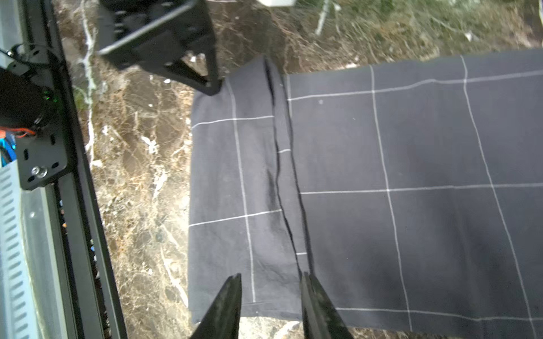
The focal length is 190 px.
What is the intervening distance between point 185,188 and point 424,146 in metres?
0.253

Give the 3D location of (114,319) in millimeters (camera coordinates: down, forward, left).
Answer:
(145, 201, 163)

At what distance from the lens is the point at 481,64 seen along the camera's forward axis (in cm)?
19.2

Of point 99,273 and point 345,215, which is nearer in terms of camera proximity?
point 345,215

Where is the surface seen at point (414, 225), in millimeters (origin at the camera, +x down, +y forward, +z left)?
(44, 172, -131)

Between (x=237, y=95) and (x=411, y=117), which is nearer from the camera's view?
(x=411, y=117)

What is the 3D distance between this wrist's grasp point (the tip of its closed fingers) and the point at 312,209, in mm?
104

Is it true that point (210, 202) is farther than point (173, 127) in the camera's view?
No

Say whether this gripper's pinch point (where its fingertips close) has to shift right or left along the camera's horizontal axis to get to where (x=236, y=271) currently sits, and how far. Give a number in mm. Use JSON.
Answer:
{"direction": "left", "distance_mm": 33}

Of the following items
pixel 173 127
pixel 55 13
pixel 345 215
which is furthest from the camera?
pixel 55 13

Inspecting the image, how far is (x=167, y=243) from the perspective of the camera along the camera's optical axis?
20.9 centimetres

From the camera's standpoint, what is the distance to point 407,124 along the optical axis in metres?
0.191

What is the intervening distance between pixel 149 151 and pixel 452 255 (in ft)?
1.083

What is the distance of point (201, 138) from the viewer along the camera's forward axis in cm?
22.7

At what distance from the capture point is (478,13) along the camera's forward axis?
8.03 inches

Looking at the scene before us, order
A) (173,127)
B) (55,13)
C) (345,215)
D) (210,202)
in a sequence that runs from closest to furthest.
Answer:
(345,215) < (210,202) < (173,127) < (55,13)

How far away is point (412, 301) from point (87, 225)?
347 millimetres

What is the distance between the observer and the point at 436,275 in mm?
161

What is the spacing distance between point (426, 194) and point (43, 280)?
0.414 m

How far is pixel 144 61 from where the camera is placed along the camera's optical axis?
0.421ft

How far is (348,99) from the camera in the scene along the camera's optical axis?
20.7 centimetres

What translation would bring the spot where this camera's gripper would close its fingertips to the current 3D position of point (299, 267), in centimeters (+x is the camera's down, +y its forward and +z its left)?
(3.3, 8.5, -2.8)

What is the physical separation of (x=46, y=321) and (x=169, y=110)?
256 millimetres

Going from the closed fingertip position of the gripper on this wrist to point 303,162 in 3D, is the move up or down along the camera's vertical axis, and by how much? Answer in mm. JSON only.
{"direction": "up", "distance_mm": 61}

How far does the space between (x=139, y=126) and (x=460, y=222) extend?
361 millimetres

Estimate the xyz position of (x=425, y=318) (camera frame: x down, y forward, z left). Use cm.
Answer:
(11.3, 15.7, -13.0)

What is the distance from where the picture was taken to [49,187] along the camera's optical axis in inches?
9.53
